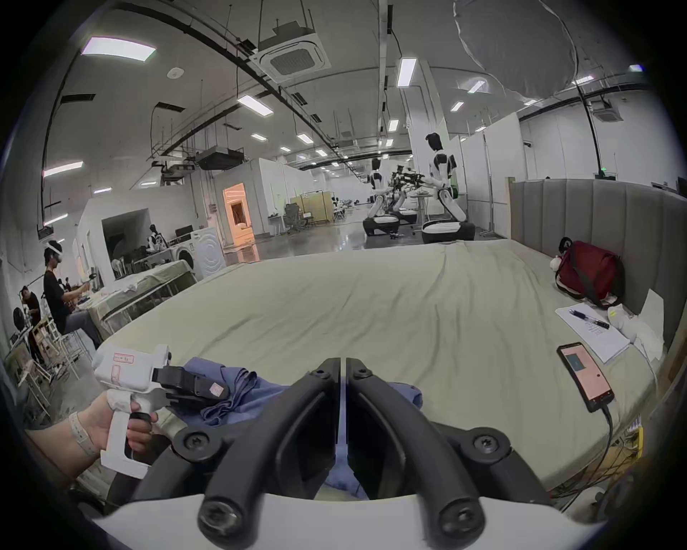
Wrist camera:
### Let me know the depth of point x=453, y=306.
Approx. 47 cm

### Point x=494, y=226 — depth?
Approx. 266 cm

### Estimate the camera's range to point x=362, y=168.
Approx. 742 cm

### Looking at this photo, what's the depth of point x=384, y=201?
Approx. 397 cm

